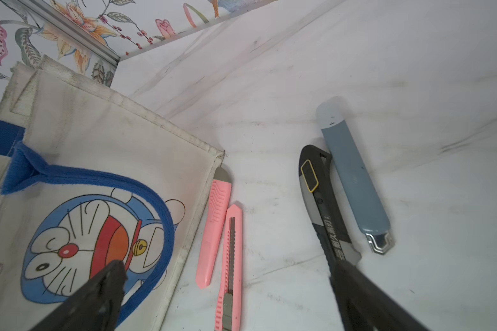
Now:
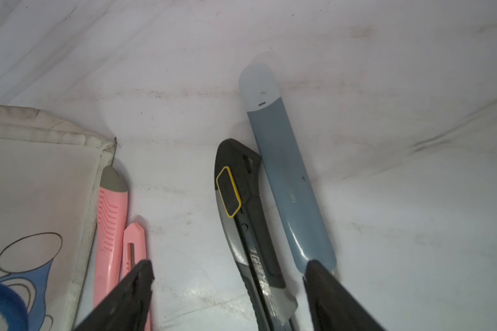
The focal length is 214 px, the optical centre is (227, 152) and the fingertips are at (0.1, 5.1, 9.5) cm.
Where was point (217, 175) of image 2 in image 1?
[301, 165]
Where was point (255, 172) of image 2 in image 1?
[327, 166]
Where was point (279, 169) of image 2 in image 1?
[345, 162]
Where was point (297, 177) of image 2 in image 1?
[358, 166]
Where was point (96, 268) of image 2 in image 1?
[203, 236]
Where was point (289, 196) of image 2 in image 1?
[352, 178]
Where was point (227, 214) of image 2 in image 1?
[308, 189]
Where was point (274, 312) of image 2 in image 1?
[343, 257]
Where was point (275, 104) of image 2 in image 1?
[341, 123]
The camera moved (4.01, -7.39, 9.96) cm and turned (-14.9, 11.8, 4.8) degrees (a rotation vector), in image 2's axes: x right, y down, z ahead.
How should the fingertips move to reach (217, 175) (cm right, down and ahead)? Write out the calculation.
In image 1: (301, 165)
Lens distortion: small
Corrected for the turn = (301, 165) rotated by (14.9, -11.8, -4.8) degrees = (254, 105)
Parallax in y = 105 - 175 = -70 px
Pixels from centre = 105 - 152 = -47 px
Depth = (focal length * move down - pixels from centre * move ahead) / parallax = (214 * (-7.39) - (-47) * 9.96) / (-70) = (-1581.46 - (-468.12)) / (-70) = -1113.34 / (-70) = 15.9 cm
Right of the camera = (x - centre x) * depth / focal length = (217 - 227) * 15.9 / 214 = -0.7 cm
Down from the camera = (y - centre y) * depth / focal length = (175 - 152) * 15.9 / 214 = 1.7 cm
From the fingertips = (right, down, depth) - fingertips = (-0.7, 1.7, 15.9) - (0.1, 5.1, 9.5) = (-0.8, -3.4, 6.4) cm
Between the fingers? no
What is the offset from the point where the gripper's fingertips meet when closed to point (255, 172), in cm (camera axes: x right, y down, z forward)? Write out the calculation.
In image 1: (327, 166)
Lens distortion: small
Corrected for the turn = (327, 166) rotated by (14.9, -11.8, -4.8) degrees = (277, 104)
Parallax in y = 104 - 172 = -68 px
Pixels from centre = 104 - 152 = -48 px
Depth = (focal length * move down - pixels from centre * move ahead) / parallax = (214 * (-7.39) - (-48) * 9.96) / (-68) = (-1581.46 - (-478.08)) / (-68) = -1103.38 / (-68) = 16.2 cm
Right of the camera = (x - centre x) * depth / focal length = (255 - 227) * 16.2 / 214 = 2.1 cm
Down from the camera = (y - centre y) * depth / focal length = (172 - 152) * 16.2 / 214 = 1.5 cm
From the fingertips = (right, down, depth) - fingertips = (2.1, 1.5, 16.2) - (0.1, 5.1, 9.5) = (2.0, -3.6, 6.7) cm
Between the fingers? no
